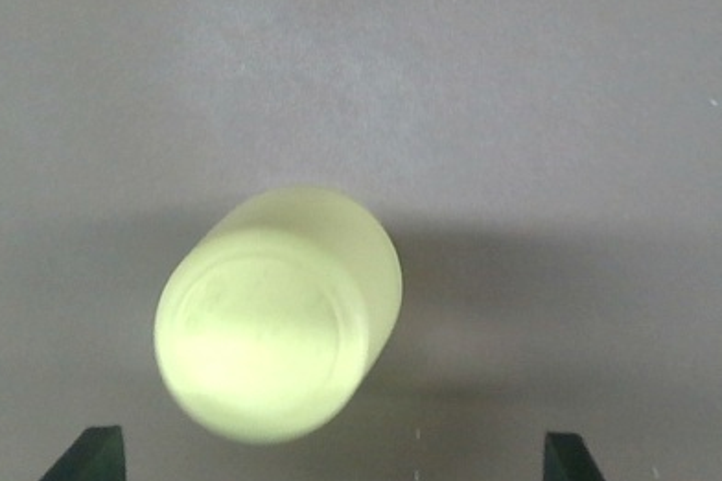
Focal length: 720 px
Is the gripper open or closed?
open
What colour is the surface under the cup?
grey
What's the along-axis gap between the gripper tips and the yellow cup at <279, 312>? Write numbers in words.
Two centimetres.
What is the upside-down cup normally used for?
holding drinks
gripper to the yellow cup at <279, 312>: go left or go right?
Left.
